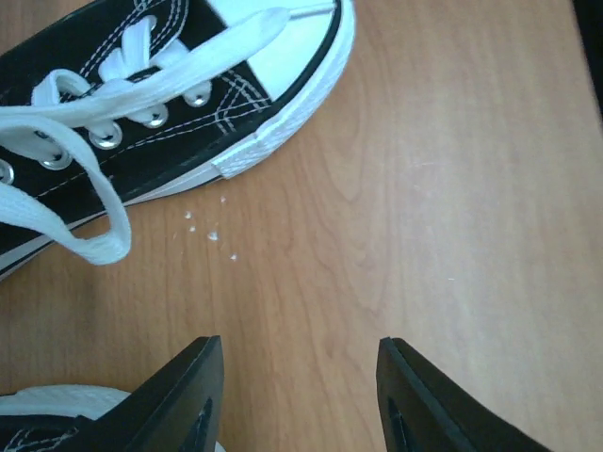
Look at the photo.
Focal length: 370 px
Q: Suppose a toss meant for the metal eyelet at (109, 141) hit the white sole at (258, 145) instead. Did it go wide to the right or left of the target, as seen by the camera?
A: right
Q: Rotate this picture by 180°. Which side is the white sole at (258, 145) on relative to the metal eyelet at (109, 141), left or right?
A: left
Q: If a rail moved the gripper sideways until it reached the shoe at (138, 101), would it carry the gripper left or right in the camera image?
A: left
